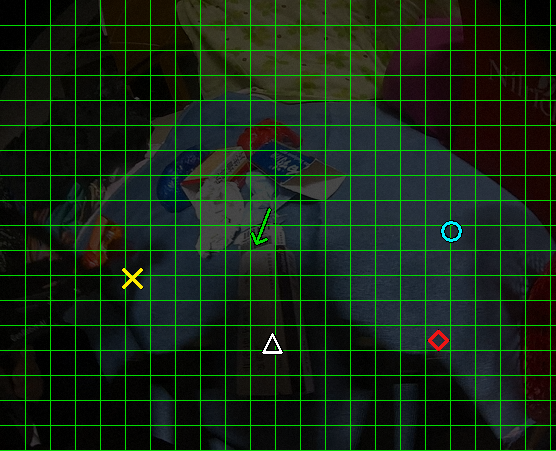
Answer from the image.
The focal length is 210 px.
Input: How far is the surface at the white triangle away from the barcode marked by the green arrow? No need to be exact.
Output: 7 cm.
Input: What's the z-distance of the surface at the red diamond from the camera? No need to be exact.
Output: 10 cm.
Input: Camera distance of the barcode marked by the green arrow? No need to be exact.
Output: 16 cm.
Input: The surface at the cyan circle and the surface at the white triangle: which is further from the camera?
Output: The surface at the cyan circle.
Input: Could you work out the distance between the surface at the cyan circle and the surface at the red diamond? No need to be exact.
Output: 11 cm.
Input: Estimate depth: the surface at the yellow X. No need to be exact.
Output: 20 cm.
